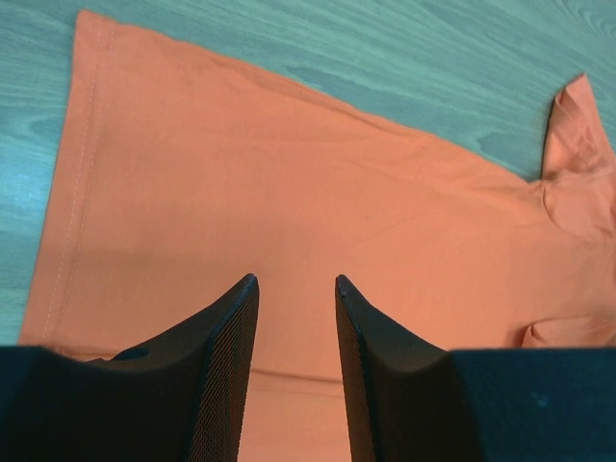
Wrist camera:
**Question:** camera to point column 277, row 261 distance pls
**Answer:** ~265 millimetres

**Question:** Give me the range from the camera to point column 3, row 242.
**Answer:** ~199 millimetres

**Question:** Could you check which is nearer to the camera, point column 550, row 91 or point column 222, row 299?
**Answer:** point column 222, row 299

